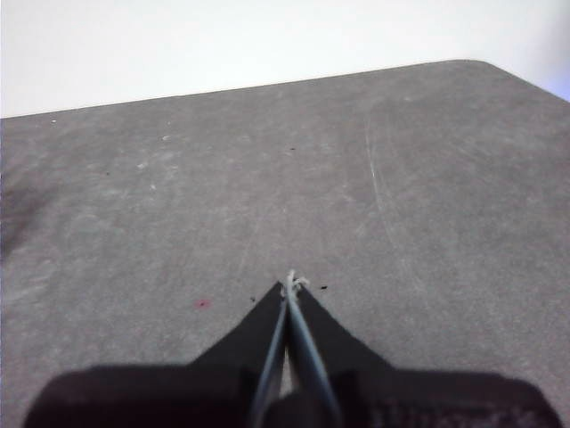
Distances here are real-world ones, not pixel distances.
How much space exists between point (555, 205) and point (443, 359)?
20.5 centimetres

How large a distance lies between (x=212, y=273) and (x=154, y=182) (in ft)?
0.605

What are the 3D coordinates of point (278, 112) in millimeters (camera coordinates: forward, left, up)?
(609, 21, 152)

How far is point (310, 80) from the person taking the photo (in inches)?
28.45

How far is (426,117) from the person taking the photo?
54.2 centimetres

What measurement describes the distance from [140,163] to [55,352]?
11.04 inches

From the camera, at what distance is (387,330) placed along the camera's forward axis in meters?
0.260

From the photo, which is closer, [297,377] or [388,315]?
[297,377]

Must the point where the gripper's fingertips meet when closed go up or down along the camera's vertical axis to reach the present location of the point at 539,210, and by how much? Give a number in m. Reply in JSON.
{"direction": "up", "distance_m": 0.031}

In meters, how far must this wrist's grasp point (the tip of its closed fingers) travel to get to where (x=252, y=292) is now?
0.180

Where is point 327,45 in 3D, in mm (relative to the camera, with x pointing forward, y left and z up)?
(684, -60, 285)

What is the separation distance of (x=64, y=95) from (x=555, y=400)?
0.765 meters

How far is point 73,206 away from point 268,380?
1.331ft

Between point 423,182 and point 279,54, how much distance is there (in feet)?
1.300

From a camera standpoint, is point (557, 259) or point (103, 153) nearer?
point (557, 259)

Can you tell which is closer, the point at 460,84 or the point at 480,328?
the point at 480,328

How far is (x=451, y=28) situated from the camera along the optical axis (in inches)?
27.19

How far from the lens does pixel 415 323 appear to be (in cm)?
26.3

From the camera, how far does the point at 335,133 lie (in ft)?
1.724

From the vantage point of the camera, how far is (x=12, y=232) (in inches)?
15.49

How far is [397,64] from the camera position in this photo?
0.724 metres

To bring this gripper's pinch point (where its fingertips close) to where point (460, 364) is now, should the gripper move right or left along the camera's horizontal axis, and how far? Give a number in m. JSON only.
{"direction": "right", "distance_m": 0.097}

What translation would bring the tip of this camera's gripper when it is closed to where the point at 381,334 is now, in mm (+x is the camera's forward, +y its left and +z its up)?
(135, -56, -49)

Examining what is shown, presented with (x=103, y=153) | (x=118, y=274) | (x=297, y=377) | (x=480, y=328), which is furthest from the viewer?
(x=103, y=153)

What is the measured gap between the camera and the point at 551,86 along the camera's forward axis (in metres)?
0.774

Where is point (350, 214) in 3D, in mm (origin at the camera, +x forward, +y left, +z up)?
(371, -54, -2)

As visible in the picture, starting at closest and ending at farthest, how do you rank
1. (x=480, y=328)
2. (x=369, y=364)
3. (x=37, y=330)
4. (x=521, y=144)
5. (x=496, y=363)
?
1. (x=369, y=364)
2. (x=496, y=363)
3. (x=480, y=328)
4. (x=37, y=330)
5. (x=521, y=144)
